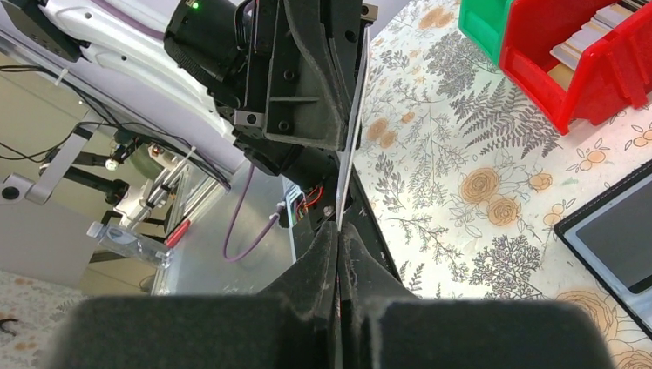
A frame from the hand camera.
the surface at (427, 48) range from camera (inches): 21.9
sensor-to-surface at (587, 295) distance (inches): 9.6
the surface at (381, 164) → the surface at (427, 48) length (inches): 8.1
distance from camera to the surface at (381, 164) (inches): 19.3
the surface at (315, 173) depth (inches): 21.3
the surface at (267, 16) depth (inches): 8.7
range the surface at (565, 84) to the surface at (267, 16) (inches): 11.2
